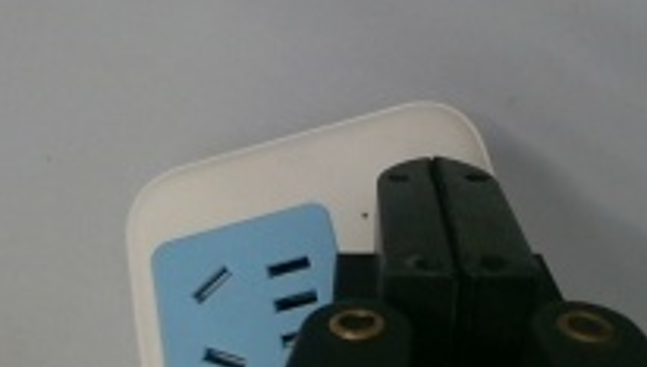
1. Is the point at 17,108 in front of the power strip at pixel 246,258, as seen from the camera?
no
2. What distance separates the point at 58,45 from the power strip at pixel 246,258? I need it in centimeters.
9.3
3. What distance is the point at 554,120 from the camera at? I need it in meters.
0.153
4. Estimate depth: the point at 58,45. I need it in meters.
0.180
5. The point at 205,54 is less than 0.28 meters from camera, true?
yes
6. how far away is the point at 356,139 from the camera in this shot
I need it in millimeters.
128
